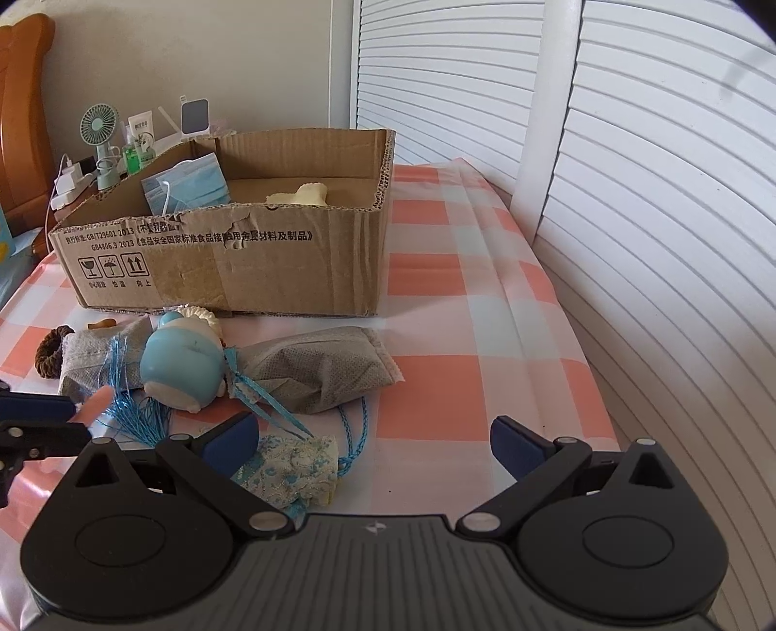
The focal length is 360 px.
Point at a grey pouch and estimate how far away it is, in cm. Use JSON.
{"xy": [319, 371], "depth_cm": 17.0}
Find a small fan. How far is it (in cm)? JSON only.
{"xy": [103, 124], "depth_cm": 52.6}
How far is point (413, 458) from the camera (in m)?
0.16
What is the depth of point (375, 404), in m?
0.18
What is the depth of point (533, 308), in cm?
23.7
